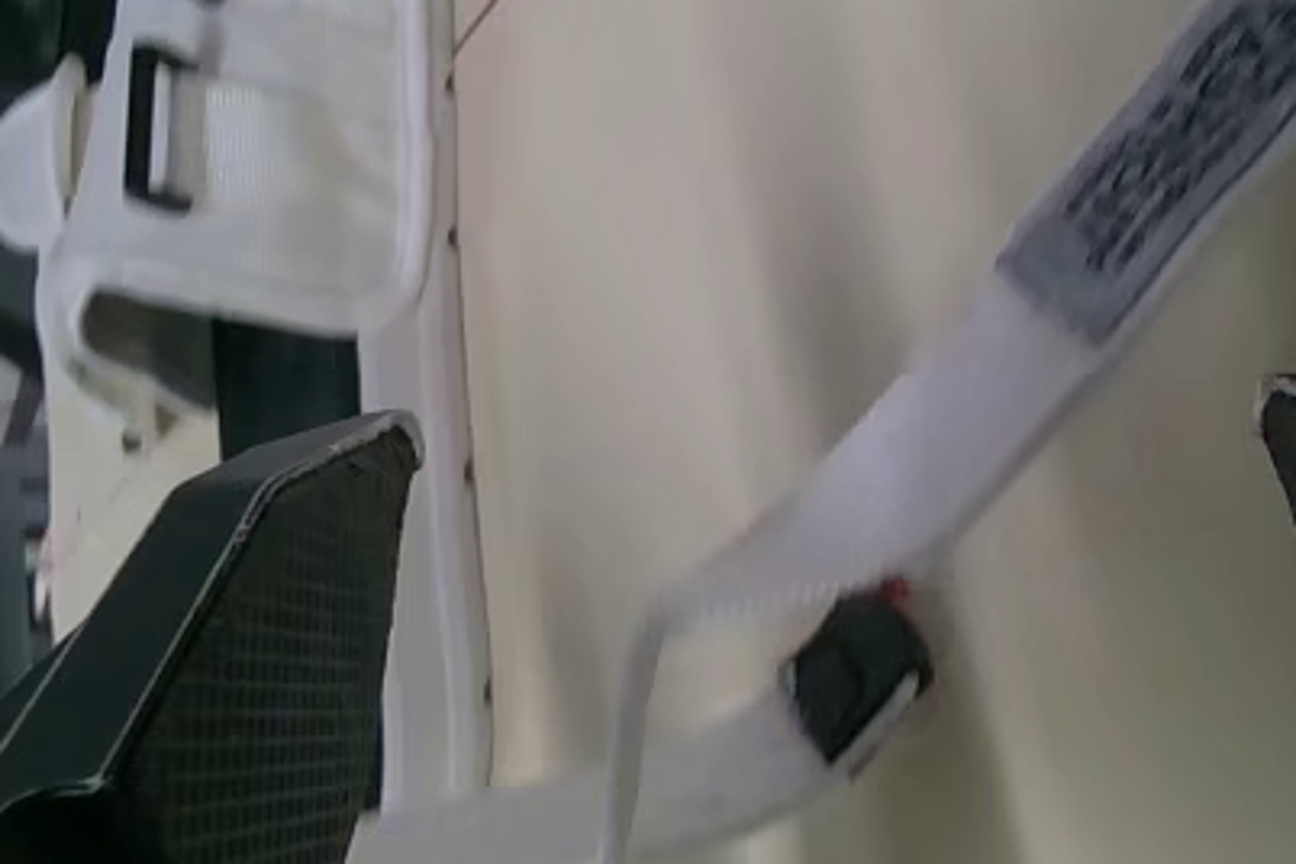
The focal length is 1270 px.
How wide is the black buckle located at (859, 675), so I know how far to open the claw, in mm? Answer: About 13 millimeters.
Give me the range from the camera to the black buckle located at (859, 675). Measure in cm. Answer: About 14 centimeters.
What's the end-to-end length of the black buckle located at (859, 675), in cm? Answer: About 2 centimeters.
